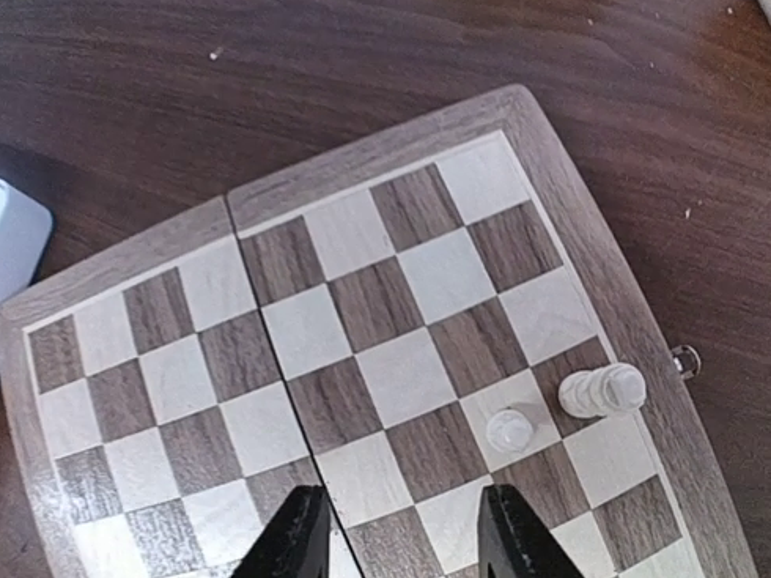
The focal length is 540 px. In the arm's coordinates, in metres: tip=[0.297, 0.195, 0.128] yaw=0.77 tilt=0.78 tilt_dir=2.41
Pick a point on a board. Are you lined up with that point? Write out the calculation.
Board: pixel (329, 326)
Spot straight below the gripper: (423, 469)
Gap right in the image ≈ -0.034 m
Gap up in the image ≈ 0.055 m
Image right, in the arm's axes = (cos(yaw), sin(yaw)) = (cos(0.77), sin(0.77)) = (0.718, 0.696)
Image up, in the arm's axes = (-sin(yaw), cos(yaw)) = (-0.696, 0.718)
Move = gap right × image right + gap up × image up = -0.034 × (0.718, 0.696) + 0.055 × (-0.696, 0.718) = (-0.063, 0.016) m
New position = tip + move = (0.297, 0.195) + (-0.063, 0.016) = (0.234, 0.211) m
Length of the move = √((-0.063)² + 0.016²) = 0.065 m
Lined up (within 0.02 m)? 0.065 ≥ 0.02, so no
